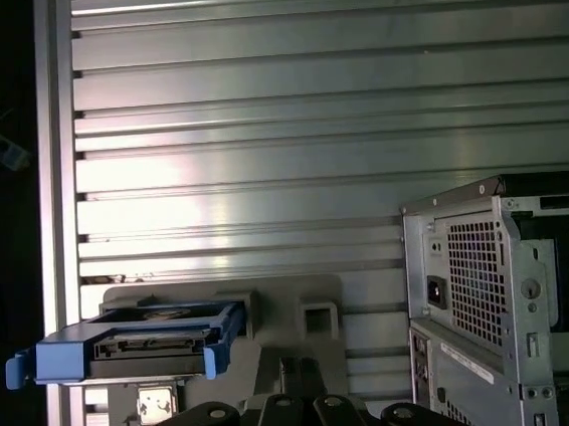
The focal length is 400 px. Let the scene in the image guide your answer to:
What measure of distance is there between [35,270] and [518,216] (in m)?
1.331

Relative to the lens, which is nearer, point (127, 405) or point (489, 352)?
point (489, 352)

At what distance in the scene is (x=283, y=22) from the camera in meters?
0.384

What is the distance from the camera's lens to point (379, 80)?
0.380 meters

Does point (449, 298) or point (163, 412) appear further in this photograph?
point (163, 412)

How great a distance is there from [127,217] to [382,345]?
0.870 ft

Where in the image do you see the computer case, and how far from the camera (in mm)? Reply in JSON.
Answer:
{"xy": [493, 299], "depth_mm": 242}

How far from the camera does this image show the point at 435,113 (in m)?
0.378

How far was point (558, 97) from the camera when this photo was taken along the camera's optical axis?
379 millimetres

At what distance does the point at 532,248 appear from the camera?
195 millimetres

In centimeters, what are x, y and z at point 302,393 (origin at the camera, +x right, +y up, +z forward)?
(0.5, -5.6, 12.2)

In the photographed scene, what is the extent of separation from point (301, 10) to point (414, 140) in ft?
0.540

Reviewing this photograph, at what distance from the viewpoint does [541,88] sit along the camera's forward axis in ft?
1.245

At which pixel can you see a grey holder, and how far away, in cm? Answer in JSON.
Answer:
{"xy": [281, 292], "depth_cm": 36.1}

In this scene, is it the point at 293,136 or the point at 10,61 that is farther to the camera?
the point at 10,61

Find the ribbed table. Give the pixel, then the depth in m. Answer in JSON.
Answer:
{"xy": [252, 129], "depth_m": 0.376}

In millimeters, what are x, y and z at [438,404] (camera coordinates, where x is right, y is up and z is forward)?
(114, -141, 290)

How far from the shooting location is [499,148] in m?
0.376

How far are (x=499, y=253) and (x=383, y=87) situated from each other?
0.225m

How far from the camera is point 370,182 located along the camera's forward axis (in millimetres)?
373

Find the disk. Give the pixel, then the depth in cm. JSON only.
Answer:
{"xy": [146, 349], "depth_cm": 21.0}
